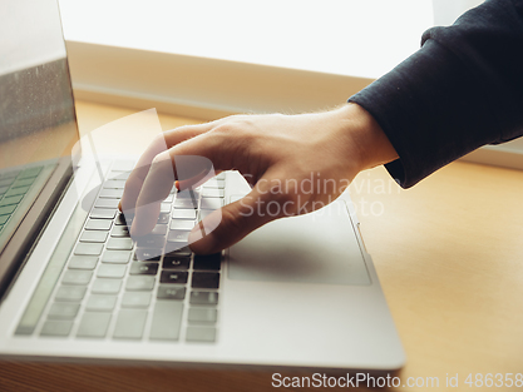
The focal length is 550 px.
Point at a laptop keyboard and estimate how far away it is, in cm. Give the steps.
Pixel: (139, 274)
Edge pixels: (39, 335), (222, 203)
Apparent size = sqrt((222 - 39)^2 + (335 - 203)^2) = 226 px
Actual size: about 18.0 cm
Depth = focal length * actual size / apparent size = 550 * 18.0 / 226 = 43.8 cm
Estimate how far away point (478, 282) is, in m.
0.498
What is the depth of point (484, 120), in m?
0.499
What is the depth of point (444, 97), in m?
0.496
